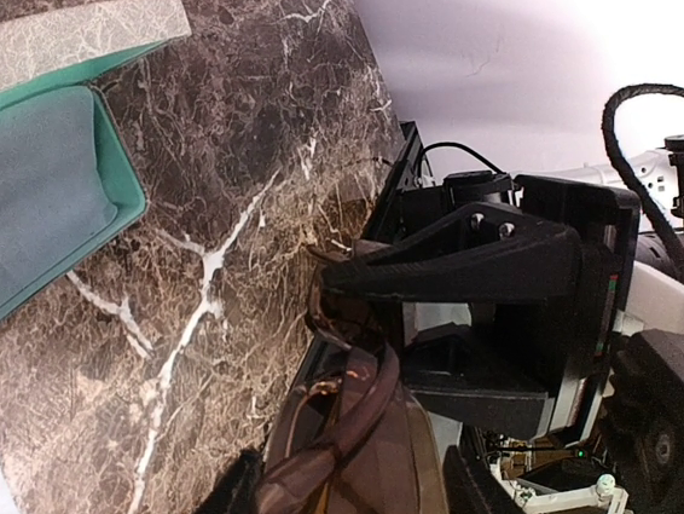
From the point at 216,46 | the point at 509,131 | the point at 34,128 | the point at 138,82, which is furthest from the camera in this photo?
the point at 509,131

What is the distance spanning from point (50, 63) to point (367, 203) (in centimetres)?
38.0

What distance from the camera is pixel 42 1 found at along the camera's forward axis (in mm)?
136

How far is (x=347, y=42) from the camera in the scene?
0.44m

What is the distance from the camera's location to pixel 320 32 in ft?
1.27

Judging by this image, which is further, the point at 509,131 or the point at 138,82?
the point at 509,131

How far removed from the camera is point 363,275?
0.411ft

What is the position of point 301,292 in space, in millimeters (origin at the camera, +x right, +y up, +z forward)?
(-31, -27, 316)

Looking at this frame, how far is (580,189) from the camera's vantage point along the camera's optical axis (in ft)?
0.41

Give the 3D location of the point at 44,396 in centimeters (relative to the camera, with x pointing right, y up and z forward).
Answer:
(-12.4, -5.8, 13.5)

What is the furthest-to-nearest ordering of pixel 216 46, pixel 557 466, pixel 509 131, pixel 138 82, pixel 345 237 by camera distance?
1. pixel 557 466
2. pixel 509 131
3. pixel 345 237
4. pixel 216 46
5. pixel 138 82

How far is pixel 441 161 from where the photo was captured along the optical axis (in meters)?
0.68

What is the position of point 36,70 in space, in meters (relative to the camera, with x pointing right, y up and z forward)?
(-0.074, 0.045, 0.074)

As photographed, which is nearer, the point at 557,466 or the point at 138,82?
the point at 138,82

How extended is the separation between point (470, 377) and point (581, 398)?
0.150 ft

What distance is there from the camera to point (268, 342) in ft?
0.90

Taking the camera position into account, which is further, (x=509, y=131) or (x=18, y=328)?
(x=509, y=131)

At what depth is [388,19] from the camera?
0.54 m

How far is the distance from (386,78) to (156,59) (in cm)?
46.3

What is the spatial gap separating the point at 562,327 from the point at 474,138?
569 mm

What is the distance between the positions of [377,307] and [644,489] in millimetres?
95

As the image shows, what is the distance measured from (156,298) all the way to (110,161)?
72 millimetres

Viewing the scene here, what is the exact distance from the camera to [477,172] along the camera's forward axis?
442mm
